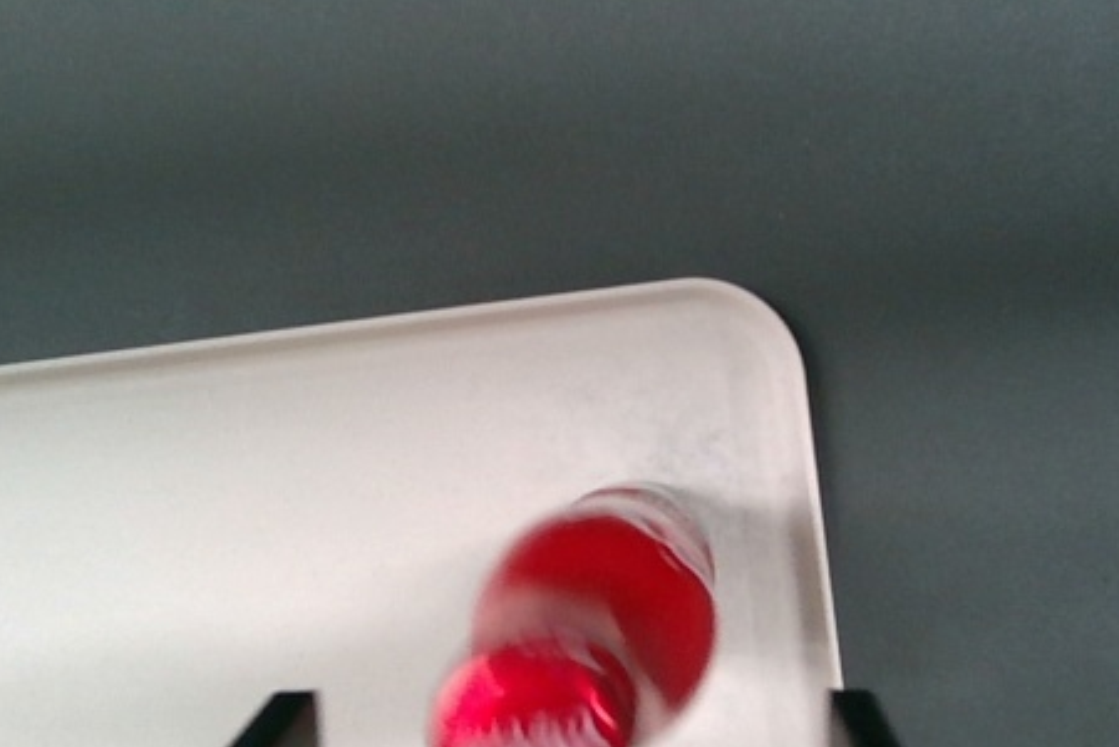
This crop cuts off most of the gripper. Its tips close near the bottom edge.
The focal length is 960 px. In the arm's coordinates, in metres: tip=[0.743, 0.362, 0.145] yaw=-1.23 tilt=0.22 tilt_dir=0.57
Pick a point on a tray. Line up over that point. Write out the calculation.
Tray: pixel (192, 517)
Spot straight below the gripper: (561, 719)
Error right in the image ≈ -0.141 m
Error up in the image ≈ 0.029 m
Image right, in the arm's axes = (cos(yaw), sin(yaw)) = (cos(-1.23), sin(-1.23)) = (0.334, -0.942)
Image up, in the arm's axes = (-sin(yaw), cos(yaw)) = (0.942, 0.334)
Move = error right × image right + error up × image up = -0.141 × (0.334, -0.942) + 0.029 × (0.942, 0.334) = (-0.020, 0.143) m
Target = tip + move = (0.743, 0.362) + (-0.020, 0.143) = (0.723, 0.505) m
Length of the move = √((-0.020)² + 0.143²) = 0.144 m
Lined up to begin with (within 0.02 m)? 0.144 ≥ 0.02, so no
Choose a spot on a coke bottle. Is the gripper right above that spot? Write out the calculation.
Coke bottle: pixel (604, 594)
Spot straight below the gripper: (561, 719)
Error right in the image ≈ 0.005 m
Error up in the image ≈ 0.016 m
Image right, in the arm's axes = (cos(yaw), sin(yaw)) = (cos(-1.23), sin(-1.23)) = (0.334, -0.942)
Image up, in the arm's axes = (-sin(yaw), cos(yaw)) = (0.942, 0.334)
Move = error right × image right + error up × image up = 0.005 × (0.334, -0.942) + 0.016 × (0.942, 0.334) = (0.017, 0.001) m
Target = tip + move = (0.743, 0.362) + (0.017, 0.001) = (0.760, 0.363) m
Length of the move = √(0.017² + 0.001²) = 0.017 m
Lined up (within 0.02 m)? 0.017 < 0.02, so yes
